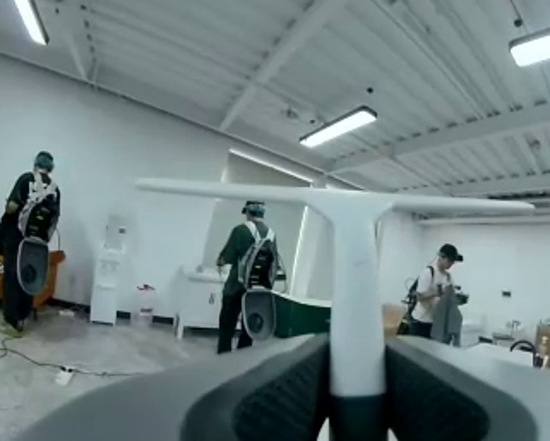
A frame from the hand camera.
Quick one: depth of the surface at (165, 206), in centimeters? Measured from the camera, the surface at (165, 206) is 327.8 centimeters away.
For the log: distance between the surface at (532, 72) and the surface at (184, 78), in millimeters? The distance from the surface at (532, 72) to the surface at (184, 78) is 3271 millimeters.
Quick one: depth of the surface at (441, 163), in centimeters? The range from the camera to the surface at (441, 163) is 303.9 centimeters.
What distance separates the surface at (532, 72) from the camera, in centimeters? Measured from the camera, the surface at (532, 72) is 111.2 centimeters away.
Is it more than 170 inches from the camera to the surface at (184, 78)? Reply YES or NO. NO
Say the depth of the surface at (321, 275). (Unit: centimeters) Seen from the camera, the surface at (321, 275) lies at a depth of 430.9 centimeters.
